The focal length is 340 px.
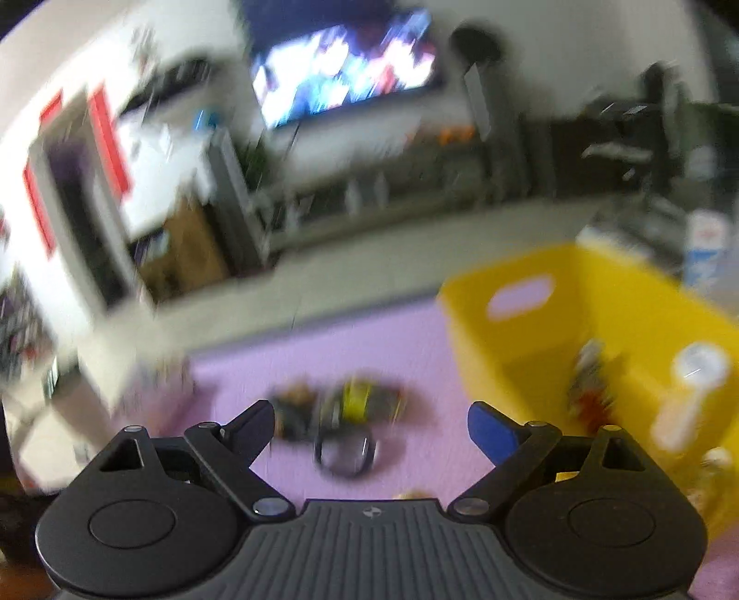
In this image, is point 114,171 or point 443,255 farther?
point 114,171

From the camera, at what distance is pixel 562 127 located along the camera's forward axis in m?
1.696

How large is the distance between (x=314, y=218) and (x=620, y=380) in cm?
226.0

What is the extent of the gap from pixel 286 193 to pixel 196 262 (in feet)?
2.645

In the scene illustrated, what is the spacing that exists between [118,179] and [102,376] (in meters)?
1.689

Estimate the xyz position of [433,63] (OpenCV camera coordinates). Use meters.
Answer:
(0.406, -1.763, 1.814)

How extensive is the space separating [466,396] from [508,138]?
2254mm

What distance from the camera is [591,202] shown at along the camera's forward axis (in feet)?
6.137

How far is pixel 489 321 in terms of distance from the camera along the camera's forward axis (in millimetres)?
352

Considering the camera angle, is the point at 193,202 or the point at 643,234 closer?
the point at 643,234

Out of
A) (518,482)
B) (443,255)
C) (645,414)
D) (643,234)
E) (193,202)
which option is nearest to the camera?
(518,482)

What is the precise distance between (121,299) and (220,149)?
2562 millimetres

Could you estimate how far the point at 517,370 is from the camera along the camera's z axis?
0.359m

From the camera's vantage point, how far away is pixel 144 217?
2.334 meters

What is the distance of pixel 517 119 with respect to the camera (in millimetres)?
1938

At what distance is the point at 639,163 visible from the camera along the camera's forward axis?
1.128 metres

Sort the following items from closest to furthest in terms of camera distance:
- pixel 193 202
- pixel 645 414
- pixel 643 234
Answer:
pixel 645 414 < pixel 643 234 < pixel 193 202

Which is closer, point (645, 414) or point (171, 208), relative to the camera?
point (645, 414)

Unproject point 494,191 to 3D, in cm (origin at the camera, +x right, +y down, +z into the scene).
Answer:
(84.4, -92.1, 218.3)

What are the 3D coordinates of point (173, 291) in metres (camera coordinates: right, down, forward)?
(-1.524, -0.236, 2.283)

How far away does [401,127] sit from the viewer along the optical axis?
209.5cm

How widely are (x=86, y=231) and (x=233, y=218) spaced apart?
243.8 cm

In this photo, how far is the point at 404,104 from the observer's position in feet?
6.590
